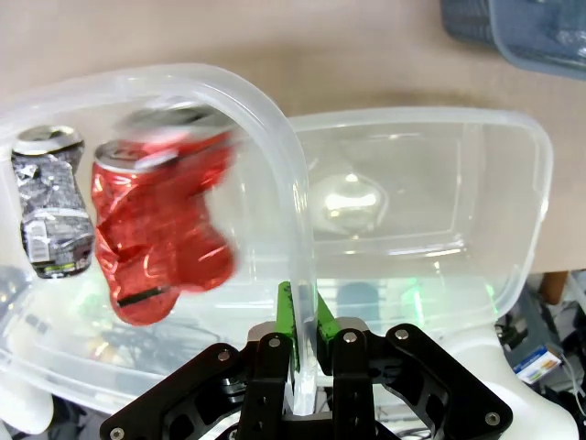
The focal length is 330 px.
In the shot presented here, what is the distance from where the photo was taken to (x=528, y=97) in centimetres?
25.7

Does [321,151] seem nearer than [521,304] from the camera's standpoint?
Yes

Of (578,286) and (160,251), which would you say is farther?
(578,286)

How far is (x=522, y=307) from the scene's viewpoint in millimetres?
1389

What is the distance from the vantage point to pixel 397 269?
1.207 ft

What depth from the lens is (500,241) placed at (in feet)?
1.122

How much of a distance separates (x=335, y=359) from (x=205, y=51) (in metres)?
0.283

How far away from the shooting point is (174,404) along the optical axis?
81 mm

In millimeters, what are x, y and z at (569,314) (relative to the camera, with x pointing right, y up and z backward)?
(1713, -547, -1494)

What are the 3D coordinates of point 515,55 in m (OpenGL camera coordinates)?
(0.129, 0.099, -0.144)

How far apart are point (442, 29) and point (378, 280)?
0.894 feet

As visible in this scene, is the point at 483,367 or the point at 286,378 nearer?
the point at 286,378

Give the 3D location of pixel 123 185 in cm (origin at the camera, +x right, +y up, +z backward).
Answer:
(-9.2, 2.2, -16.3)

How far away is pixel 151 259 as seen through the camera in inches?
7.00

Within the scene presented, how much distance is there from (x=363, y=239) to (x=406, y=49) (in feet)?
0.670

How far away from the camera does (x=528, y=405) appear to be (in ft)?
0.995

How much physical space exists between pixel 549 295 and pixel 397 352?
190.7cm

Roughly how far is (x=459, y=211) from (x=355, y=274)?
137 mm

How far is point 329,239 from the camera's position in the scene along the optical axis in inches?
14.37

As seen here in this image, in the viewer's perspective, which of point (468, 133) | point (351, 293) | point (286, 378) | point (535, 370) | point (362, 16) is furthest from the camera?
point (535, 370)

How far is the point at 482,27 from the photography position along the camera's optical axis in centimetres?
15.6

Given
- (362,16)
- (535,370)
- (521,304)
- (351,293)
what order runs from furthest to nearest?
(521,304) → (535,370) → (351,293) → (362,16)

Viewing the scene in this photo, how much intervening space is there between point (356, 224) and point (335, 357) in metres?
0.265
